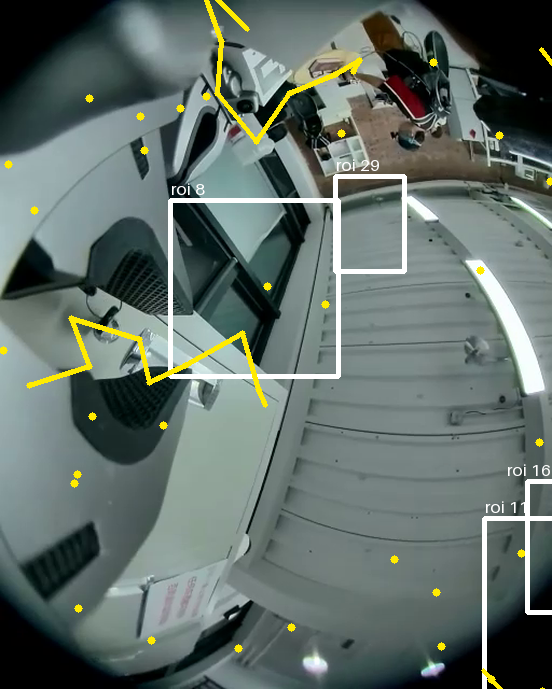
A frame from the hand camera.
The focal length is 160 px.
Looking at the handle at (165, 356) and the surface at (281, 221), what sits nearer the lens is the handle at (165, 356).
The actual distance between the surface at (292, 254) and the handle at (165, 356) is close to 2.58 metres.
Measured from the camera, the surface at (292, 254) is 2.31 metres away.
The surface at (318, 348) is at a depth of 1.59 metres.
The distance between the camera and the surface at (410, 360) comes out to 1.08 metres.
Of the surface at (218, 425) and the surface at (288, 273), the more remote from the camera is the surface at (288, 273).
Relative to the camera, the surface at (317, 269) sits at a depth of 1.97 metres.
